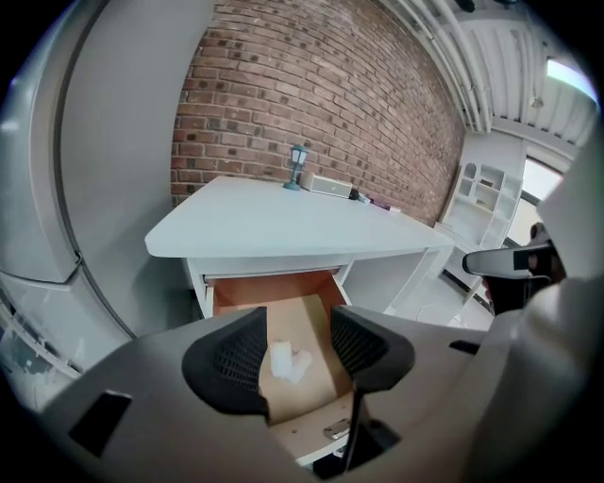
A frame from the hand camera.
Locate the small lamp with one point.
column 294, row 160
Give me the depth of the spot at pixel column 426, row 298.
Close to 125 centimetres.
